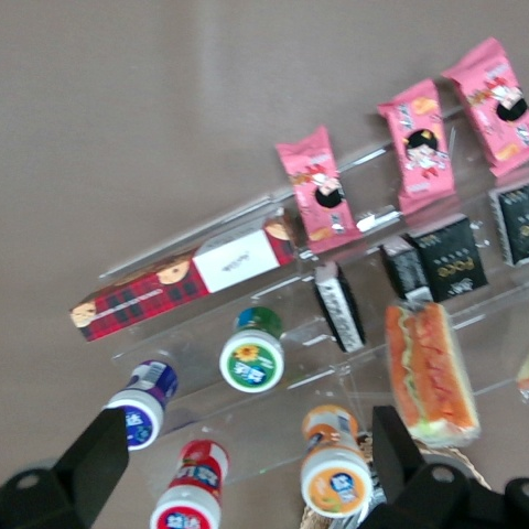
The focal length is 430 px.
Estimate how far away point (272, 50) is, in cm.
46.8
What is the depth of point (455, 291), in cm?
40.3
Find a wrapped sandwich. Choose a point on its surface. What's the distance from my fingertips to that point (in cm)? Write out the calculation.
Where the fingertips would meet: at (253, 411), depth ~ 15.5 cm
Wrapped sandwich: at (430, 376), depth ~ 31.1 cm
Ahead = object depth - fingertip depth = 31.1 - 15.5 = 15.6 cm
Right of the fingertips ~ 12.0 cm
Down from the fingertips ~ 2.8 cm
Straight-line distance = sqrt(ahead**2 + right**2 + down**2) = sqrt(15.6**2 + 12.0**2 + 2.8**2) = 19.9 cm
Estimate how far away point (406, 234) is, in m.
0.411
